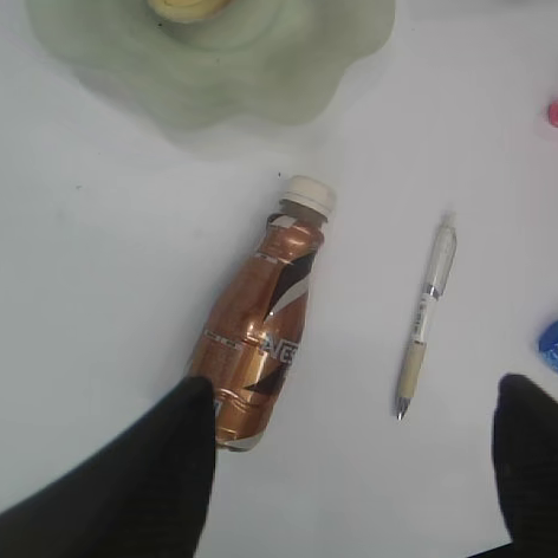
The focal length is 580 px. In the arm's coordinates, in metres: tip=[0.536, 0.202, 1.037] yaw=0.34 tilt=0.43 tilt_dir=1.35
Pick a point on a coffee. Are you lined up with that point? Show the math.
Coffee: pixel (263, 337)
Where the gripper would land: (259, 318)
Gap right in the picture: about 0.002 m
Gap up in the picture: about -0.010 m
Picture right, in the arm's axes = (cos(yaw), sin(yaw)) = (cos(0.34), sin(0.34)) = (0.943, 0.333)
Picture up, in the arm's axes = (-sin(yaw), cos(yaw)) = (-0.333, 0.943)
Move = gap right * picture right + gap up * picture up = 0.002 * (0.943, 0.333) + (-0.010) * (-0.333, 0.943) = (0.005, -0.009) m
Target = tip + move = (0.536, 0.202) + (0.005, -0.009) = (0.541, 0.193) m
Distance to move = sqrt(0.005^2 + (-0.009)^2) = 0.010 m
Lined up (within 0.02 m)? 0.010 < 0.02, so yes
